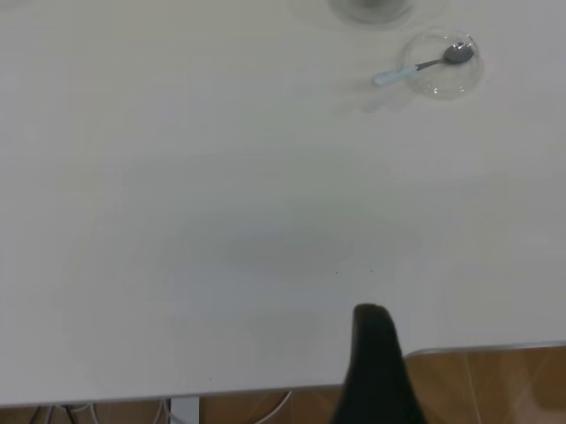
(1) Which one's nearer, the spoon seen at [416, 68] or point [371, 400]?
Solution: Point [371, 400] sits closer.
